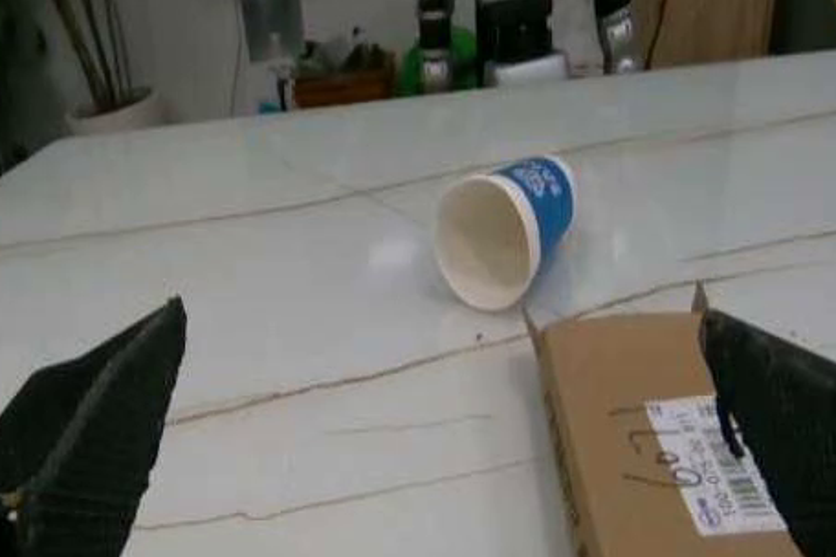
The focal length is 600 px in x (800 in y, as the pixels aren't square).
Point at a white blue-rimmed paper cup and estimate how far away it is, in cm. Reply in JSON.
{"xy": [503, 220], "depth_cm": 44.9}
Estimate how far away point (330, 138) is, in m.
0.812
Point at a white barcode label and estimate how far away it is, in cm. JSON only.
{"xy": [723, 490], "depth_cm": 25.9}
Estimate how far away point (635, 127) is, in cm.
67.6
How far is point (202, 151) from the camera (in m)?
0.857
